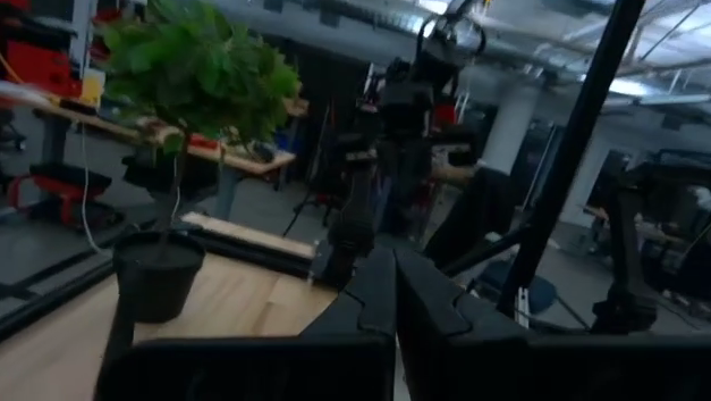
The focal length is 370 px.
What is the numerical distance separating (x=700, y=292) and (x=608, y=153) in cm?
197.3

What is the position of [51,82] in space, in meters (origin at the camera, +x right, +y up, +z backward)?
(-2.128, 0.825, -2.560)

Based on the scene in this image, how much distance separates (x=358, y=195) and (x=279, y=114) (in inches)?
11.96

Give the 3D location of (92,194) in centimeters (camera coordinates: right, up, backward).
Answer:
(-190.3, 4.1, -264.2)

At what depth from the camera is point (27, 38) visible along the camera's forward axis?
2.505m

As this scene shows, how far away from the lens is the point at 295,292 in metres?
0.720

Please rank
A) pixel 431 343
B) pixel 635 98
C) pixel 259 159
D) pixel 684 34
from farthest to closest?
pixel 635 98, pixel 684 34, pixel 259 159, pixel 431 343

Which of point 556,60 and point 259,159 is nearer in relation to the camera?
point 259,159

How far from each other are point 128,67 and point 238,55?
11.0 cm

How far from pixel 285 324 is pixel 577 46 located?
5.332m

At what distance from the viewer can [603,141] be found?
498.7 centimetres

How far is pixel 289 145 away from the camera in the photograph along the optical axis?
560.5 cm

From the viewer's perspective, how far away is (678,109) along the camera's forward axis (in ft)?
15.583

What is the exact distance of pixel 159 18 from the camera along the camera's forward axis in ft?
1.231

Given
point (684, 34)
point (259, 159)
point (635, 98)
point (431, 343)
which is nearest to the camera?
point (431, 343)

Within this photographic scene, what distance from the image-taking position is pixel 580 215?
16.590 feet

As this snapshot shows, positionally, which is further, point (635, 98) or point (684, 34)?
point (635, 98)

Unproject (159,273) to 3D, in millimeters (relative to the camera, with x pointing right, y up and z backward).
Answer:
(-264, -98, -491)

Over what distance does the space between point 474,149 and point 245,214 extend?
3524 mm

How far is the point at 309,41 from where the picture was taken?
522.6cm

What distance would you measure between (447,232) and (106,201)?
8.923 ft

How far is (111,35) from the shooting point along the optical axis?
0.390 metres

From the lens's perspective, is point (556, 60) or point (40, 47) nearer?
point (40, 47)
